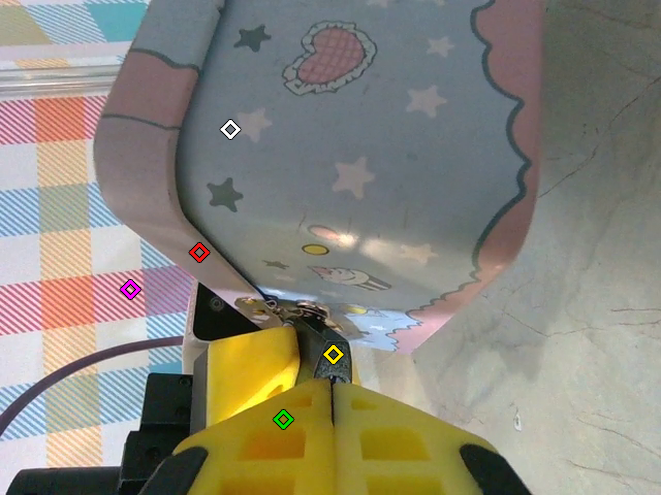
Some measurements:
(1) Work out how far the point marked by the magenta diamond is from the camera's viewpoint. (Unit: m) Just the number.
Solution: 0.735
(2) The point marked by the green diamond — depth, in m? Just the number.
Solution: 0.073
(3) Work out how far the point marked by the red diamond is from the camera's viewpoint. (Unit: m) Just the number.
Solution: 0.084
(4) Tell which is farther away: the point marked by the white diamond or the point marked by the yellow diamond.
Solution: point marked by the yellow diamond
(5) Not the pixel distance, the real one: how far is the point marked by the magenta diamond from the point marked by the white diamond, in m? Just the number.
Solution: 0.754
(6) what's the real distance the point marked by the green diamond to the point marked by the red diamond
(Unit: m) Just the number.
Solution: 0.037
